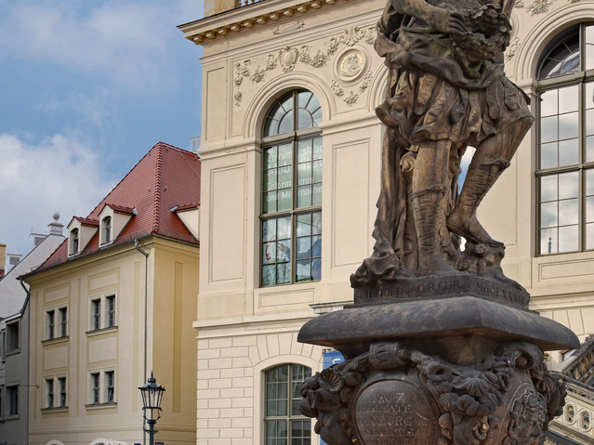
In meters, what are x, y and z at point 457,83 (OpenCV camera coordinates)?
(0.85, -0.74, 6.87)

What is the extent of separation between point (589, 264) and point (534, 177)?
8.65ft

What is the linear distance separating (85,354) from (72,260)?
3525 mm

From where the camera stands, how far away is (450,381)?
6006mm

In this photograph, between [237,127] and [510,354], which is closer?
[510,354]

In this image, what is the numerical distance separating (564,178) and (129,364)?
19104 mm

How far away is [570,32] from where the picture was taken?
3046cm

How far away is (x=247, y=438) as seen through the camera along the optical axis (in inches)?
1401

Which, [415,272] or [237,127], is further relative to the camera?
[237,127]

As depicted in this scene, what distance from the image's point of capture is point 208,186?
37.6 m

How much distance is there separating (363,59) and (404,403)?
28.4 meters

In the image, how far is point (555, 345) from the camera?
6.63 metres

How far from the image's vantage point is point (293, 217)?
3535 cm

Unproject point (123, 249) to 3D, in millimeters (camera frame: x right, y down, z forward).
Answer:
(-5889, 922, 44638)

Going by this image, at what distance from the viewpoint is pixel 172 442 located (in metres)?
43.4

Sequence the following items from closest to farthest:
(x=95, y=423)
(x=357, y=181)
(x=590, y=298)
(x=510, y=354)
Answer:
(x=510, y=354)
(x=590, y=298)
(x=357, y=181)
(x=95, y=423)

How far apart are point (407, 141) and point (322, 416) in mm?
1562

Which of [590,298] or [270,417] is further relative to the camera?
[270,417]

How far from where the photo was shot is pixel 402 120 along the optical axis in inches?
273

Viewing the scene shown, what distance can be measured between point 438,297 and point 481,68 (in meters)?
1.31

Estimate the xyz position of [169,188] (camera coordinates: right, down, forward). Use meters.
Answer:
(-4.61, -1.24, 47.69)

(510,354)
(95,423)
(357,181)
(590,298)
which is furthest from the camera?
(95,423)

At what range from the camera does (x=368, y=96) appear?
1317 inches
